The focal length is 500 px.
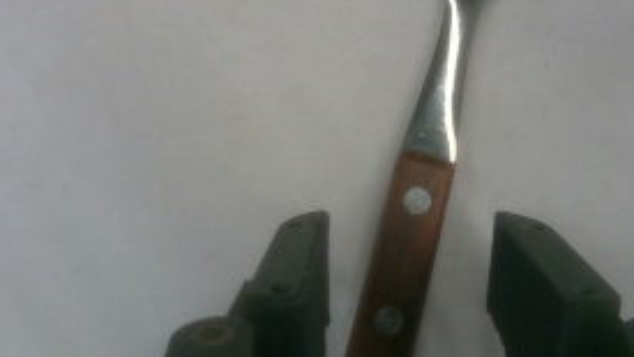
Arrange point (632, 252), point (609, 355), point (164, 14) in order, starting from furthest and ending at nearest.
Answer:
1. point (164, 14)
2. point (632, 252)
3. point (609, 355)

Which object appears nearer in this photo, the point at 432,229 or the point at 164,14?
the point at 432,229

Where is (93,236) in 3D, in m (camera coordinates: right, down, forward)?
(-0.055, 0.015, 0.130)

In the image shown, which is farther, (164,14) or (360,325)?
(164,14)

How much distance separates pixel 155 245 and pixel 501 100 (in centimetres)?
9.1

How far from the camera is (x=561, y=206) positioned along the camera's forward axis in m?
0.11

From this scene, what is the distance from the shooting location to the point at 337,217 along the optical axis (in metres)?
0.12

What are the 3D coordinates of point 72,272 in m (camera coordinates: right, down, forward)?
(-0.061, 0.024, 0.130)

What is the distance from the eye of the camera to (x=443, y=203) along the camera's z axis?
113mm

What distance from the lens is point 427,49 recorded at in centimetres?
12.2

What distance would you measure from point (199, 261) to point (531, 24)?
99 millimetres

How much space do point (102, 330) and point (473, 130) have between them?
103mm

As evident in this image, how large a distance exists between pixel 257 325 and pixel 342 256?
0.05m

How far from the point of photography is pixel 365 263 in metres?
0.12

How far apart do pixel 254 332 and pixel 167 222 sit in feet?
0.22

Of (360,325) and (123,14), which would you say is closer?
(360,325)

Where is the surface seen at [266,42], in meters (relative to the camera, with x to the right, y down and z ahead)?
(-0.012, -0.033, 0.128)

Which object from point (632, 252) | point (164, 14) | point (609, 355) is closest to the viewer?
point (609, 355)

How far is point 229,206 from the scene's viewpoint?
0.411 ft

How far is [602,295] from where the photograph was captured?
0.06m

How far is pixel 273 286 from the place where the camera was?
0.07 meters

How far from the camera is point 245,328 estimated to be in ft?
0.22

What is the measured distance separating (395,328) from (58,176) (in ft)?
0.30
